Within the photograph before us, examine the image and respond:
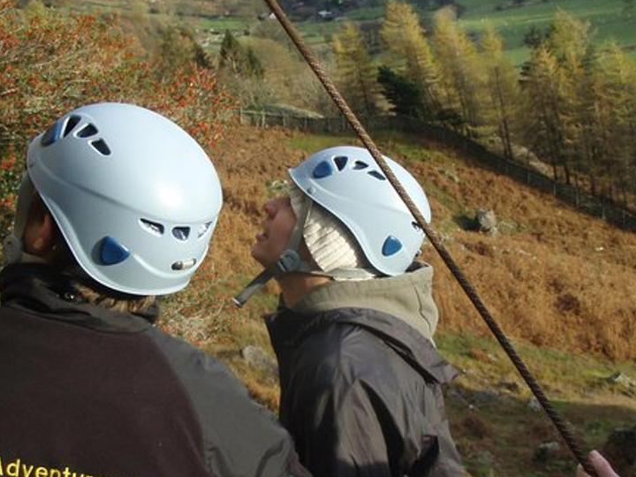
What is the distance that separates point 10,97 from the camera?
1352 centimetres

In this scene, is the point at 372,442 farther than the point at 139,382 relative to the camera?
Yes

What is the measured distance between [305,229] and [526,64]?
57725 mm

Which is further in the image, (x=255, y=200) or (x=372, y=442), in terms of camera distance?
(x=255, y=200)

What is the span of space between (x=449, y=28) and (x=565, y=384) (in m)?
40.1

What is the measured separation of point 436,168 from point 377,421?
4701 centimetres

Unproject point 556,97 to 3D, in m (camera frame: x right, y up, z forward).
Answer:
(14.74, 8.75, 54.49)

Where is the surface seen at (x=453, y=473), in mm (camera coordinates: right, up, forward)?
(481, -839, 3108)

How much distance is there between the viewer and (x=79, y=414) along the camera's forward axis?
6.53 ft

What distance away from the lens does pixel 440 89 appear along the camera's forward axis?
59789mm

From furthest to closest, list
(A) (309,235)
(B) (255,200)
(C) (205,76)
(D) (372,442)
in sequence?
1. (B) (255,200)
2. (C) (205,76)
3. (A) (309,235)
4. (D) (372,442)

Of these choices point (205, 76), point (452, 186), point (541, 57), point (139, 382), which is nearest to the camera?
point (139, 382)

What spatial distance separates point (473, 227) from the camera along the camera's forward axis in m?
40.7

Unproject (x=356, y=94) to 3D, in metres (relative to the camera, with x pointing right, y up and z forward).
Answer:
(2.75, 10.35, 62.47)

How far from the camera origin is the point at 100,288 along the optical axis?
2.29 m

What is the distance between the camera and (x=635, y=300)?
104 ft

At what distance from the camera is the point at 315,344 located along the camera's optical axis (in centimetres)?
302

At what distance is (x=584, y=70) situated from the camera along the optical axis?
176 ft

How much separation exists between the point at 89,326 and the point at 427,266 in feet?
5.83

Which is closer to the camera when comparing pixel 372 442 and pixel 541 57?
pixel 372 442

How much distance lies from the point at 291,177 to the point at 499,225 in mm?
40110

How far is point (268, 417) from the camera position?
7.47 feet

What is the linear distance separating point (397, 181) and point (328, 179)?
612mm
